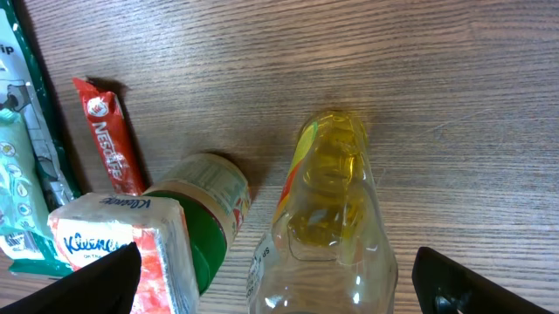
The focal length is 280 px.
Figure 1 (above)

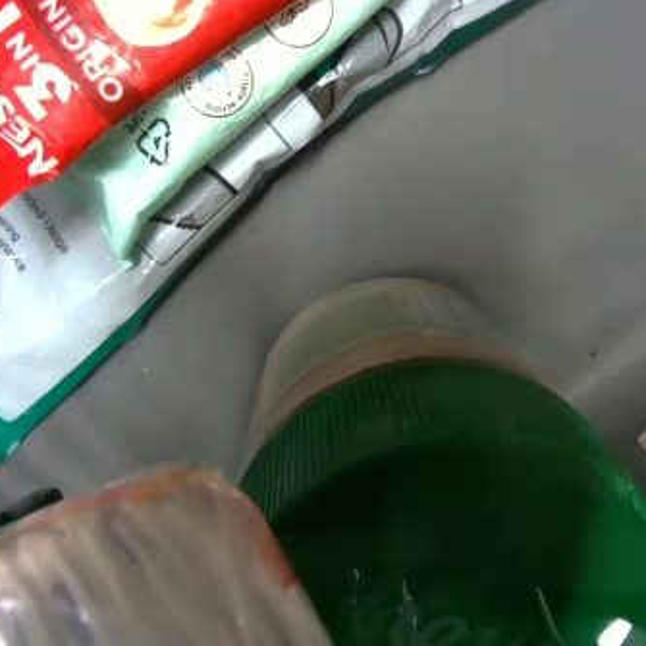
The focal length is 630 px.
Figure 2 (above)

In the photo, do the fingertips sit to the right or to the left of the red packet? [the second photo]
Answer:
Right
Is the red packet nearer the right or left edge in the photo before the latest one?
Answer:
Left
